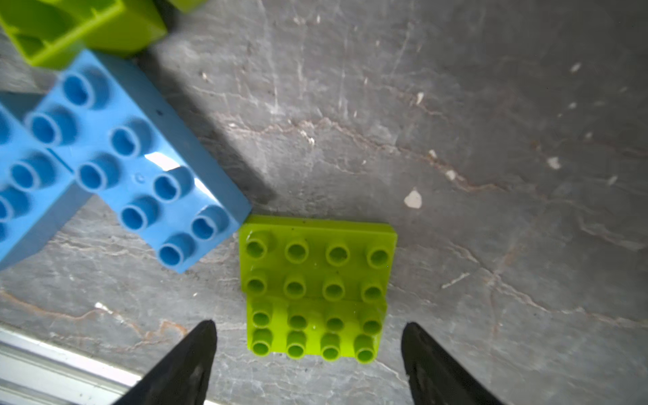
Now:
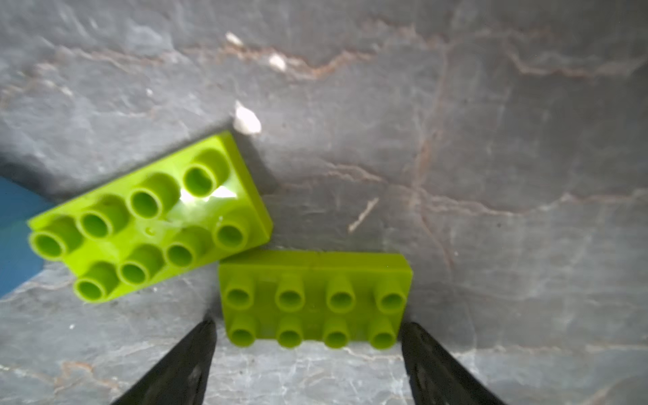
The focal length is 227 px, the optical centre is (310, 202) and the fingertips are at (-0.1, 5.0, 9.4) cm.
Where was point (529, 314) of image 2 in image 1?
[529, 382]
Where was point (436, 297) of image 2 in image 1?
[475, 351]
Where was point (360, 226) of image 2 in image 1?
[449, 287]
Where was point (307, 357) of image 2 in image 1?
[363, 371]
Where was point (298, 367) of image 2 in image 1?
[352, 377]
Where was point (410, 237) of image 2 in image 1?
[477, 305]
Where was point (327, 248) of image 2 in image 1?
[421, 295]
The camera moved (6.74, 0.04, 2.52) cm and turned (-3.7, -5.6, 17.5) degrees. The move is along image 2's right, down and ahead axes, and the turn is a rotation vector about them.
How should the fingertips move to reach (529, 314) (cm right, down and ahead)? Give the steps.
In image 1: (529, 382)
Lens distortion: small
Without the rotation = (529, 382) rotated by (3.7, 5.6, -17.5) degrees = (613, 297)
Shift in x = 613 - 529 = 84 px
Pixels from centre = 613 - 310 = 303 px
Depth = (focal length * move right - pixels from centre * move ahead) / shift = (227 * 6.74 - 303 * 2.52) / 84 = (1529.98 - 763.56) / 84 = 766.42 / 84 = 9.1 cm
Right of the camera: about 8.8 cm
Down from the camera: about 4.2 cm
From the fingertips = (right, down, depth) - fingertips = (8.8, 4.2, 9.1) - (-0.1, 5.0, 9.4) = (8.9, -0.8, -0.3) cm
If I closed now, would that point be between the fingertips? no
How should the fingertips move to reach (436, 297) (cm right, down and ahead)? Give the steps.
In image 1: (475, 351)
Lens distortion: small
Without the rotation = (475, 351) rotated by (3.7, 5.6, -17.5) degrees = (543, 281)
Shift in x = 543 - 436 = 107 px
Pixels from centre = 543 - 310 = 233 px
Depth = (focal length * move right - pixels from centre * move ahead) / shift = (227 * 6.74 - 233 * 2.52) / 107 = (1529.98 - 587.16) / 107 = 942.82 / 107 = 8.8 cm
Right of the camera: about 4.9 cm
Down from the camera: about 3.5 cm
From the fingertips = (right, down, depth) - fingertips = (4.9, 3.5, 8.8) - (-0.1, 5.0, 9.4) = (5.0, -1.5, -0.6) cm
If I closed now, would that point be between the fingertips? no
